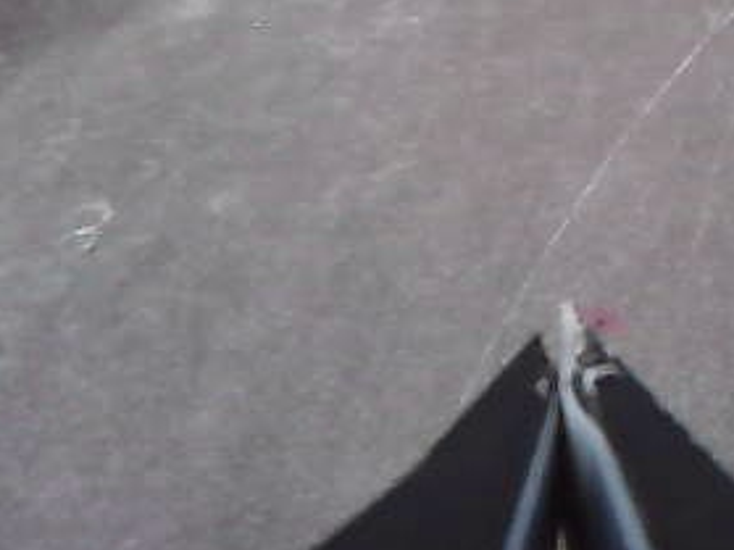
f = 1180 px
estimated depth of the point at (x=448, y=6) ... 438 mm
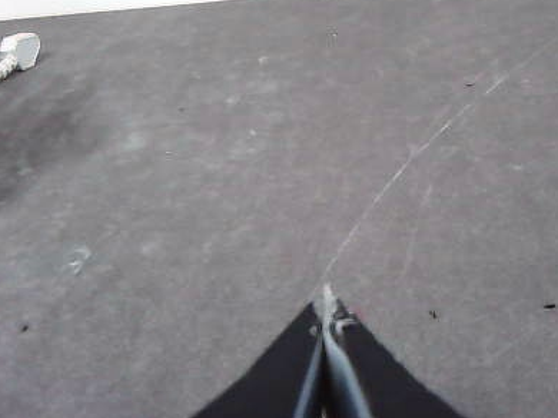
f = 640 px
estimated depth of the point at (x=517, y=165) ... 385 mm
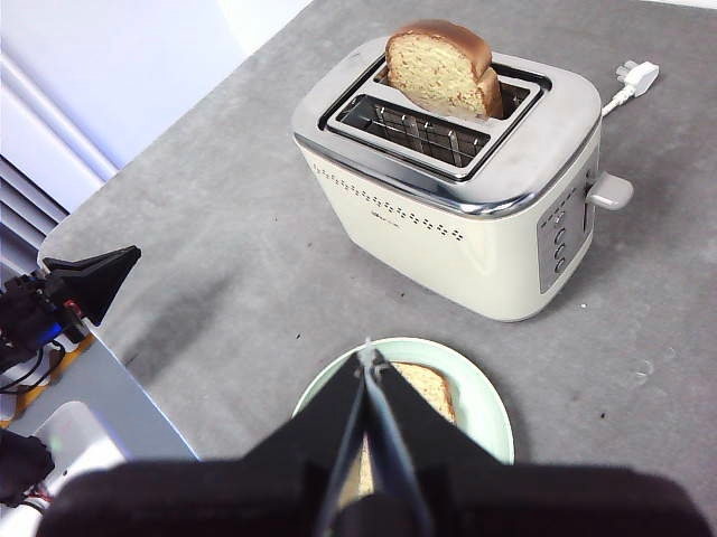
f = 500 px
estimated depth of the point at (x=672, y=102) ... 574 mm
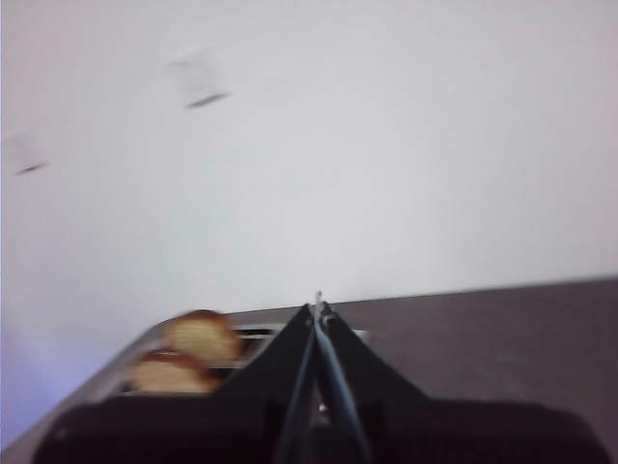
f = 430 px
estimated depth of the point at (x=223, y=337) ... 502 mm
